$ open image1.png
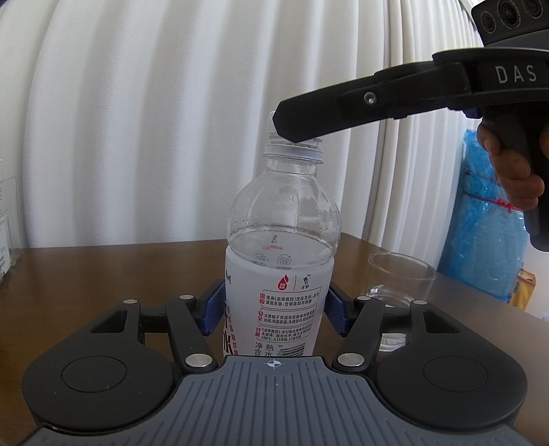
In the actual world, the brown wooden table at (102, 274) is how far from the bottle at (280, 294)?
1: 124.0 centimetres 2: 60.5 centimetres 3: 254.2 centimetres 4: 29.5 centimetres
4: 29.5 centimetres
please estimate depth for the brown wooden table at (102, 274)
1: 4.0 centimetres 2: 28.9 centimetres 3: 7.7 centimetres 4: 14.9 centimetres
2: 28.9 centimetres
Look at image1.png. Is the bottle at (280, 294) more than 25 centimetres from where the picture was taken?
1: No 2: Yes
1: No
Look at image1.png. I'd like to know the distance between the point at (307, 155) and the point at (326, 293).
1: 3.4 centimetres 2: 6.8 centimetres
2: 6.8 centimetres
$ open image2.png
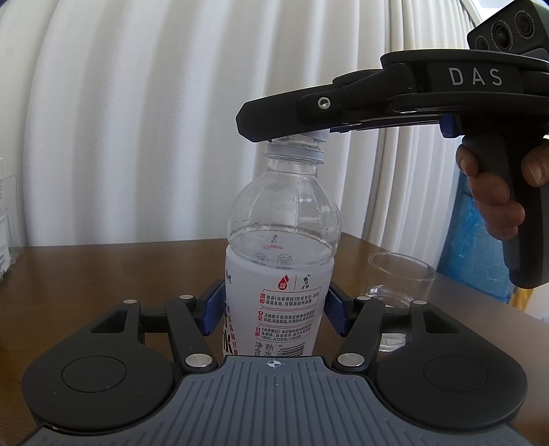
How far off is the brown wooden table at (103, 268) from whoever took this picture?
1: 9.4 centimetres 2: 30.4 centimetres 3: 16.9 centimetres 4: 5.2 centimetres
2: 30.4 centimetres
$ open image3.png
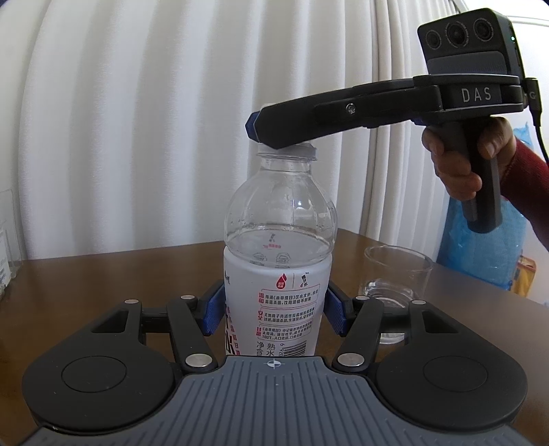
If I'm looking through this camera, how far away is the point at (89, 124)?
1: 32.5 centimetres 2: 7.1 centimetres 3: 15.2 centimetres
1: 32.5 centimetres
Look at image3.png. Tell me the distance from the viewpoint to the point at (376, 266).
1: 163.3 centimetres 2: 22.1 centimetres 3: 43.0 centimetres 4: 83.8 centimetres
2: 22.1 centimetres
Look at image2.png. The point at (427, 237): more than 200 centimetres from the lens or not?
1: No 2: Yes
1: No
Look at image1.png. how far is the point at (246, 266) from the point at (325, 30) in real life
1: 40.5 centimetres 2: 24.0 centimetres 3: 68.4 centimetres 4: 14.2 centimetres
3: 68.4 centimetres
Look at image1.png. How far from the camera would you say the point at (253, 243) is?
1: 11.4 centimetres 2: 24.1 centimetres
1: 11.4 centimetres
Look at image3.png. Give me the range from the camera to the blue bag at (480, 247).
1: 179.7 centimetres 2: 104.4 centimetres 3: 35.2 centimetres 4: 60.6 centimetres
2: 104.4 centimetres
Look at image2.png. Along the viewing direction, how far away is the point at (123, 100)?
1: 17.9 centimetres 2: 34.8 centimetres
2: 34.8 centimetres
